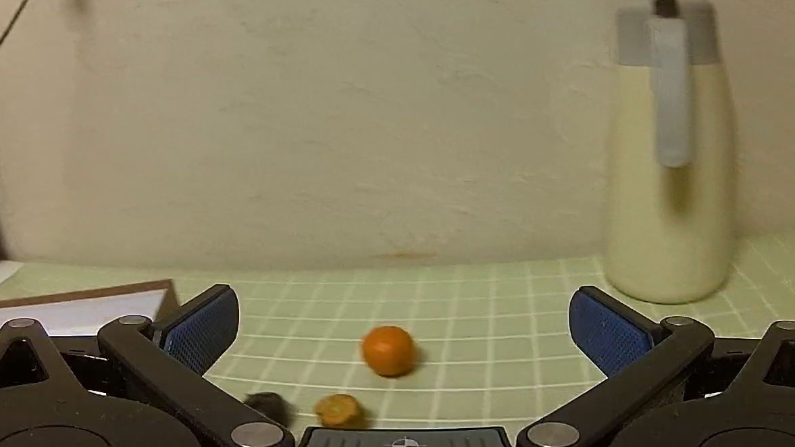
the small orange at [389, 352] - width (centimetres): 4.2
depth of the small orange at [389, 352] (centimetres): 37.1
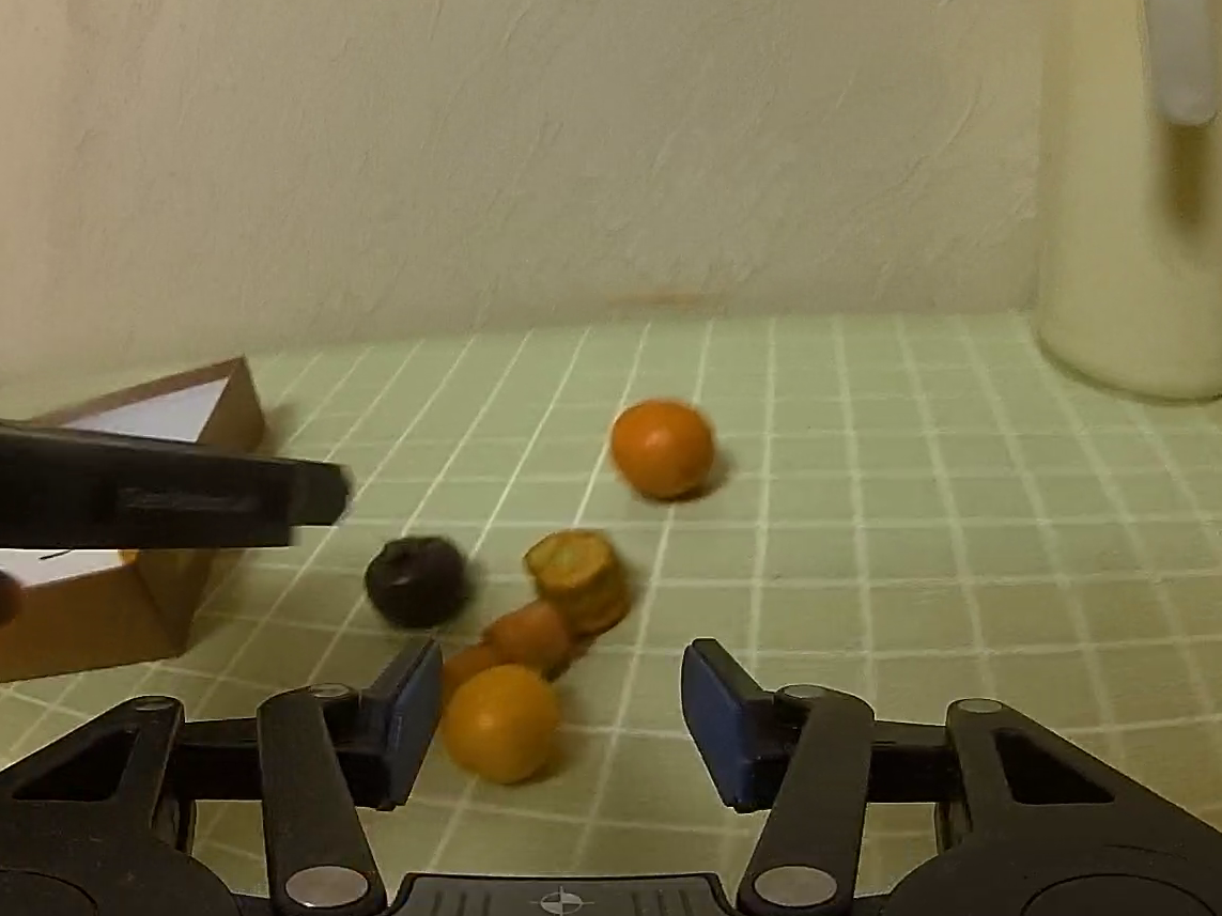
depth of the small orange at [660, 441] (centimetres): 31.3
